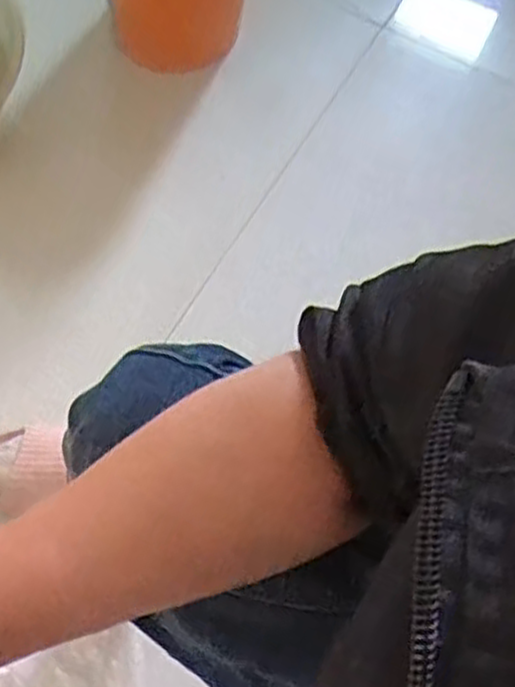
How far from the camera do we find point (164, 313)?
975mm

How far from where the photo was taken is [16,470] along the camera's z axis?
2.541 feet

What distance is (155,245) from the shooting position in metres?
0.962

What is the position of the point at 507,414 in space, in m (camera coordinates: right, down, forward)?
(0.046, 0.014, 0.152)

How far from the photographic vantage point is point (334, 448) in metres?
0.306

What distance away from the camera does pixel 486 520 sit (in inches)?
5.66

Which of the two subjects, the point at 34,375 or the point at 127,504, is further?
the point at 34,375

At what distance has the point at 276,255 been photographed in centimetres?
108.1

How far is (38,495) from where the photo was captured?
767 millimetres

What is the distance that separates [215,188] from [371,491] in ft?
2.465

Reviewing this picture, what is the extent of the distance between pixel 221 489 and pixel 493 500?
17.3cm

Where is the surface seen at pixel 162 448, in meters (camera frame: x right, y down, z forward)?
(-0.038, 0.043, 0.313)

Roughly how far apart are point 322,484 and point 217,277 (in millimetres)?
727

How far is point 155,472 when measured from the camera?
30.6 cm

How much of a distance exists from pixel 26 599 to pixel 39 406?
1.968 ft

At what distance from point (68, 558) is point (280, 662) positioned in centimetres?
13.6

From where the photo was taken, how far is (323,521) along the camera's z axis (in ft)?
1.043

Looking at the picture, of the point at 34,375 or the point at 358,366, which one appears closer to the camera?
the point at 358,366

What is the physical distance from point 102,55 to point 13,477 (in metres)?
0.618

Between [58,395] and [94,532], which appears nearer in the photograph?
[94,532]

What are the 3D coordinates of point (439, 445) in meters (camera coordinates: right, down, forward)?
(0.034, 0.020, 0.155)
